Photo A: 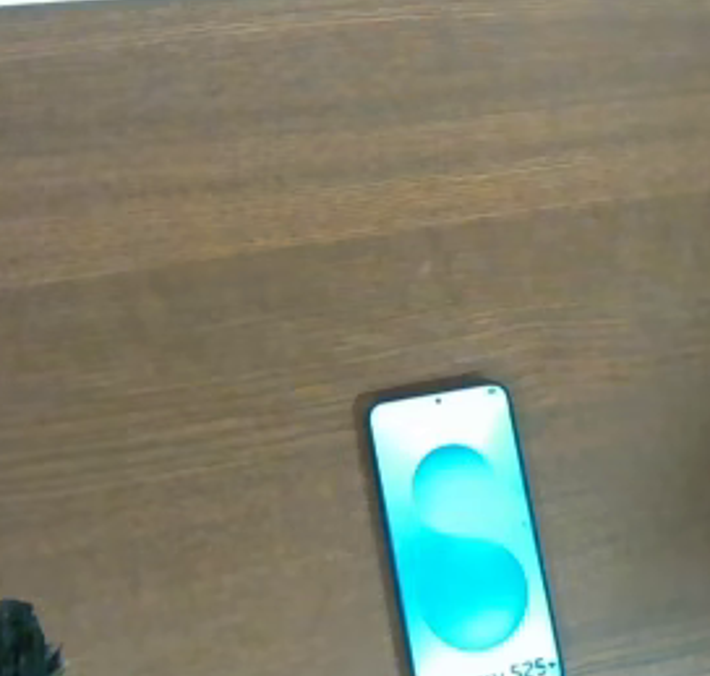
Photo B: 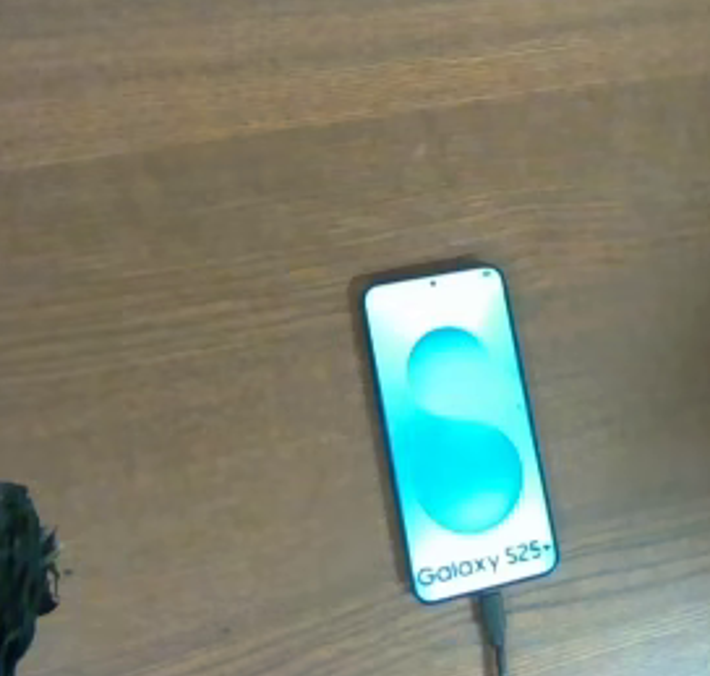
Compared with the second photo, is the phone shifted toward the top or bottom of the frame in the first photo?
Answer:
bottom
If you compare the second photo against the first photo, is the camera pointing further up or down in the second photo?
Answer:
down
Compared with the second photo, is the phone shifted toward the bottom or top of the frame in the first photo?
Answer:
bottom
